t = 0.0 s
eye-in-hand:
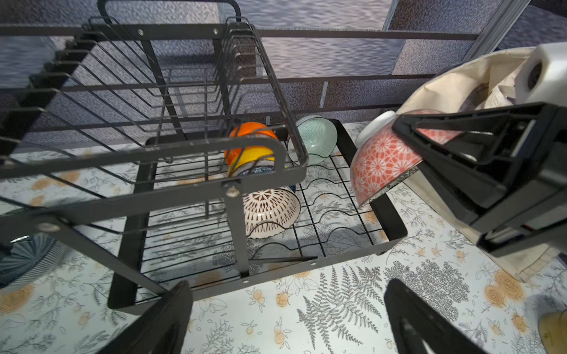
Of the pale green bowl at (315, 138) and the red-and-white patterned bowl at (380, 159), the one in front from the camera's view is the red-and-white patterned bowl.
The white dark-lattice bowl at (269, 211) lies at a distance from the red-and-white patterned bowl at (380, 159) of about 9 inches.
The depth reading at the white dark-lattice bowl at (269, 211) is 14 inches.
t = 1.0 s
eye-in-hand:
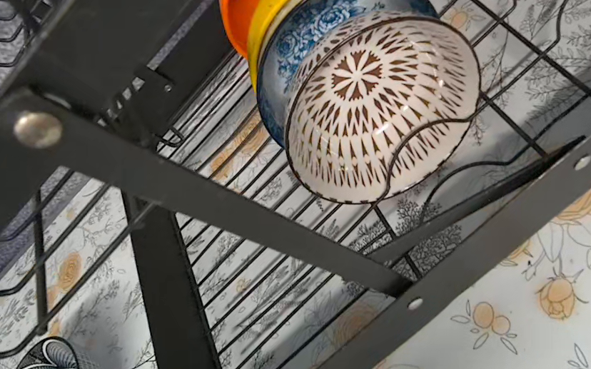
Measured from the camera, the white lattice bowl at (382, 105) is 12 inches away.
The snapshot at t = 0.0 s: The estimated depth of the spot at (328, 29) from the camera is 16 inches.
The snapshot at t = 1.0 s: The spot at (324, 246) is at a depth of 7 inches.
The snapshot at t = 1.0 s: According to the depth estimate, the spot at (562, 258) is 10 inches from the camera.
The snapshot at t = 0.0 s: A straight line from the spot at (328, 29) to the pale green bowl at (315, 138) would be 8 inches long.
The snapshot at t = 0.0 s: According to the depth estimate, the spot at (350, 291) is 12 inches from the camera.
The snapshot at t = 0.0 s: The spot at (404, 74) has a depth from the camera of 21 inches.
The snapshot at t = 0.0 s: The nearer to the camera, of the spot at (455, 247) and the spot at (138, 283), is the spot at (138, 283).
